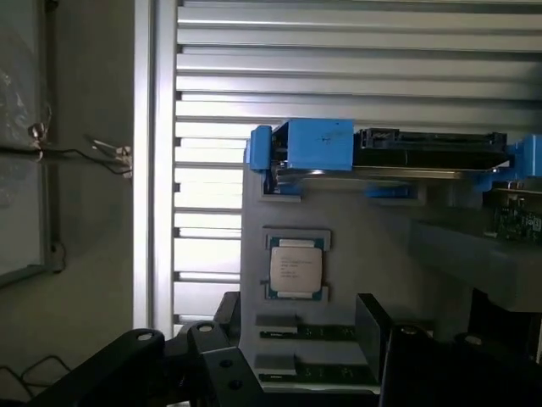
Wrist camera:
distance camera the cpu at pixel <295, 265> 27.6 cm
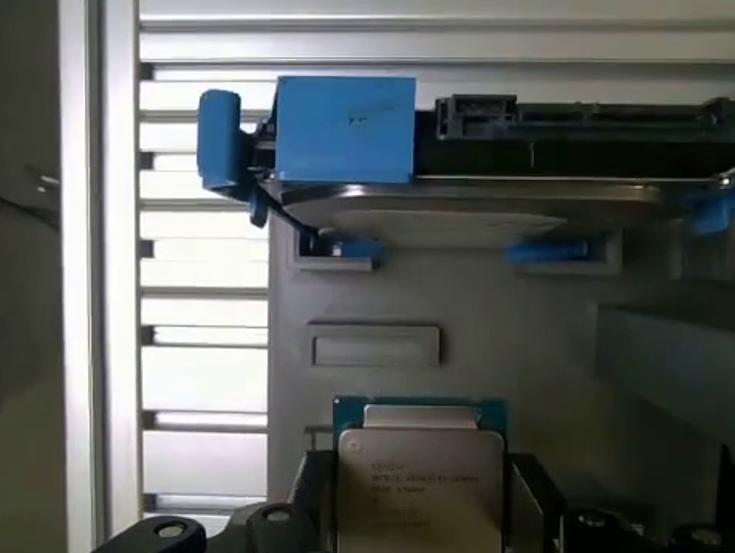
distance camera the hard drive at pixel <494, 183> 12.1 cm
